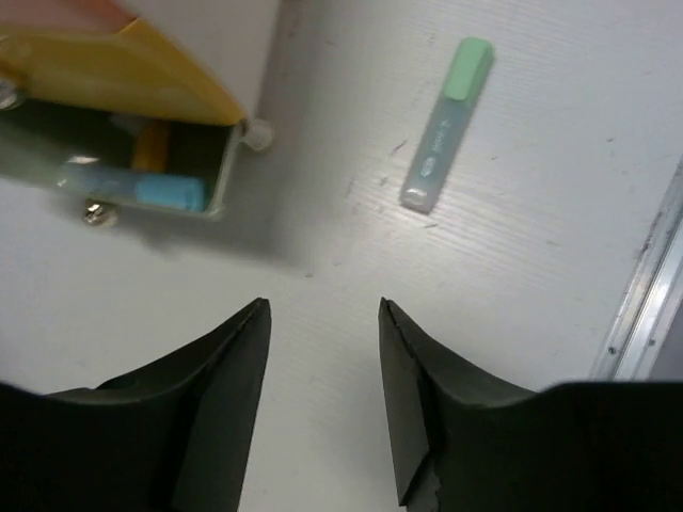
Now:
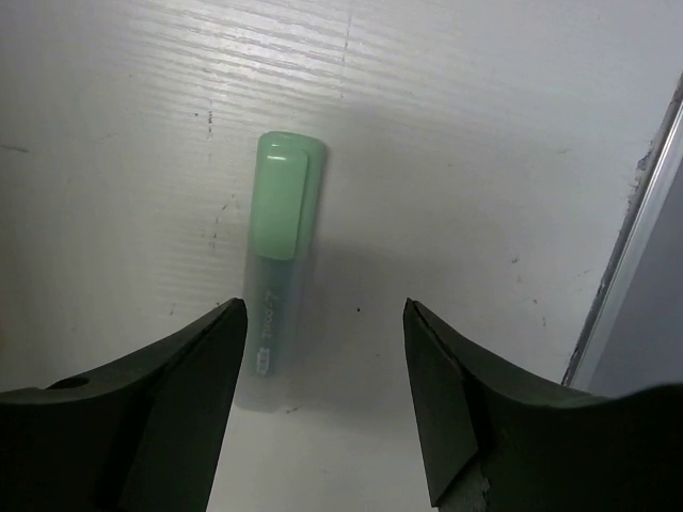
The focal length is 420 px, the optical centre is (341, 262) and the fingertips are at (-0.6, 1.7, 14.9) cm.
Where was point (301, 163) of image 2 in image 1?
[481, 49]
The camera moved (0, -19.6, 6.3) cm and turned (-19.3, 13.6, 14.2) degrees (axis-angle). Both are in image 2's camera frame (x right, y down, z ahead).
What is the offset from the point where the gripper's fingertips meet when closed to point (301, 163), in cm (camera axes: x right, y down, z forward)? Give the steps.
Same point in image 1: (481, 49)
Lens distortion: small
Without the rotation = (481, 49) rotated by (19.3, -13.6, -14.2) degrees = (312, -185)
Parallax in y = -185 - 163 = -348 px
Pixels from centre = -185 - 262 = -447 px
Depth = (focal length · move down - pixels from centre · move ahead) / parallax = (420 · (-19.6) - (-447) · 6.3) / (-348) = (-8232 - (-2816.1)) / (-348) = -5415.9 / (-348) = 15.6 cm
Right of the camera = (x - centre x) · depth / focal length = (301 - 341) · 15.6 / 420 = -1.5 cm
Down from the camera = (y - centre y) · depth / focal length = (163 - 262) · 15.6 / 420 = -3.7 cm
From the fingertips = (right, down, depth) - fingertips = (-1.5, -3.7, 15.6) - (-0.6, 1.7, 14.9) = (-0.9, -5.4, 0.7) cm
Between the fingers? no
